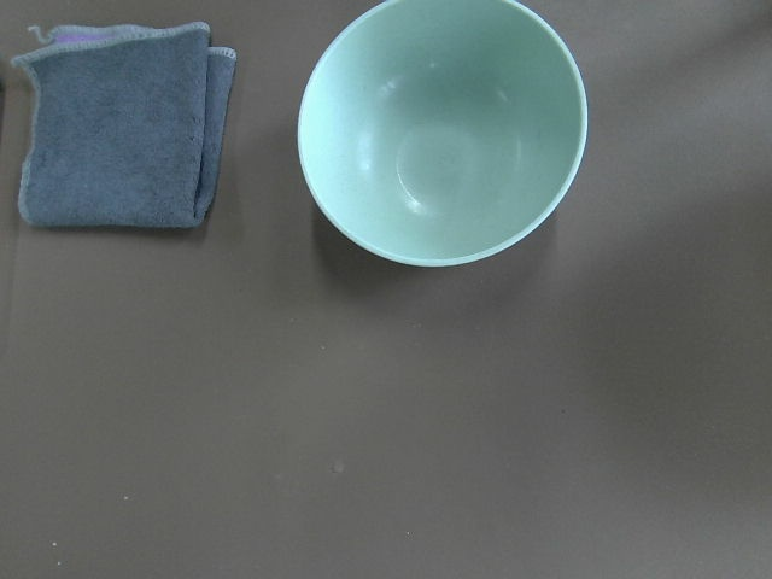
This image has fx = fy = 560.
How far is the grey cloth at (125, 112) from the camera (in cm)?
36.4
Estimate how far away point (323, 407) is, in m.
0.31
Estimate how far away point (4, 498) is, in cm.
34.1
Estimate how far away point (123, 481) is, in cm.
32.8
